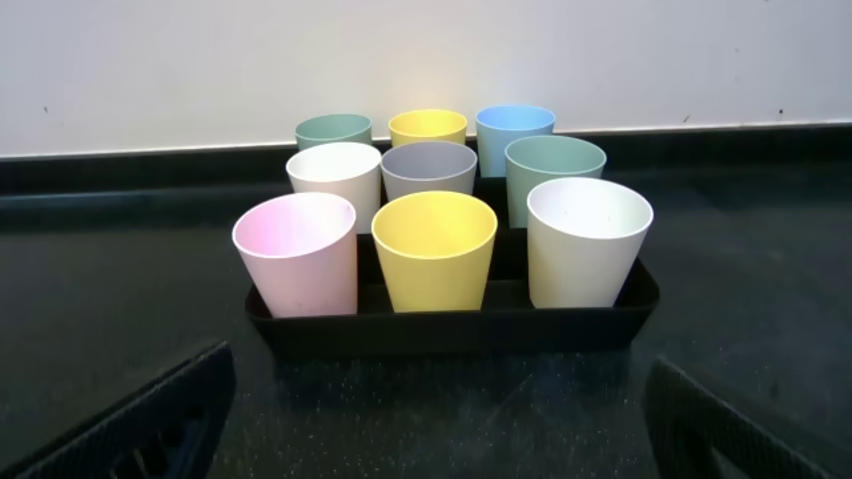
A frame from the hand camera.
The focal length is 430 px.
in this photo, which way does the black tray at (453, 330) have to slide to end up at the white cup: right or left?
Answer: Right
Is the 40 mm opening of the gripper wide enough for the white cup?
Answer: No
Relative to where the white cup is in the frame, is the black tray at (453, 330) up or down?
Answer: Down
